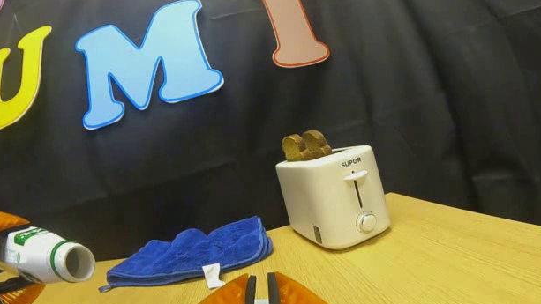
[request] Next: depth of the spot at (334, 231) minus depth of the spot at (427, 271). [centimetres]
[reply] 14.3 centimeters.
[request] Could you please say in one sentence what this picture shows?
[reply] A white toaster holding slices of bread stands on a wooden table beside a folded blue cloth, with a black curtain behind.
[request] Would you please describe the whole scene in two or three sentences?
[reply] A light wooden table holds a white toaster with browned bread sticking out of the top, and a folded blue cloth lies to its left. A white cylindrical object with green markings is at the left edge, next to something orange. Behind the table hangs a dark curtain decorated with large colourful letters.
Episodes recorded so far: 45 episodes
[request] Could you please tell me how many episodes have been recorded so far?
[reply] 45 episodes
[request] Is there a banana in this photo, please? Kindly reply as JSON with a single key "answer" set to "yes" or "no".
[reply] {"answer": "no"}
